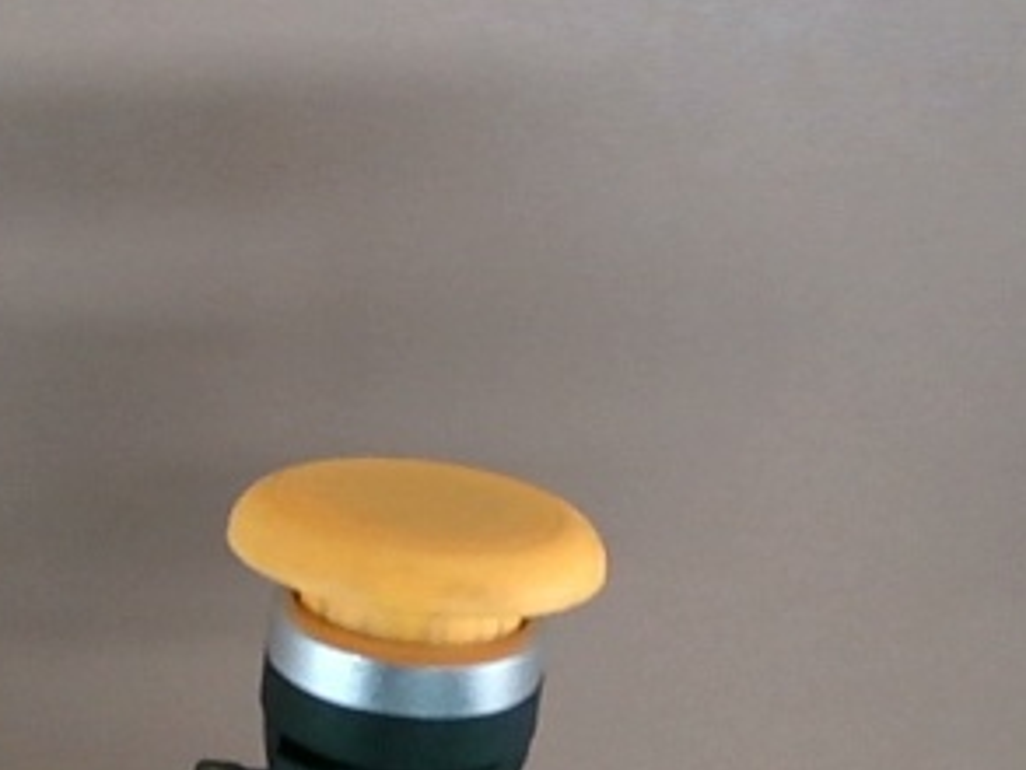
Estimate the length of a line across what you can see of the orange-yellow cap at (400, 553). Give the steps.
True span ≈ 3.9 cm
Opposite edges: (236, 553), (604, 553)
Span in pixels = 604 − 236 = 368 px
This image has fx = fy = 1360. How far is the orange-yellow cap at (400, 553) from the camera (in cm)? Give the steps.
Distance = focal length × true span / span in pixels = 1360 × 3.9 / 368 = 14.4 cm
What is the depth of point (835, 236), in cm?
33.1
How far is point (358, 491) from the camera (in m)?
0.153
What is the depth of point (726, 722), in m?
0.361
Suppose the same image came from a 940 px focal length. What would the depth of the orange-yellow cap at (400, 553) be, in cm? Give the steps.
Distance = focal length × true span / span in pixels = 940 × 3.9 / 368 = 10.0 cm
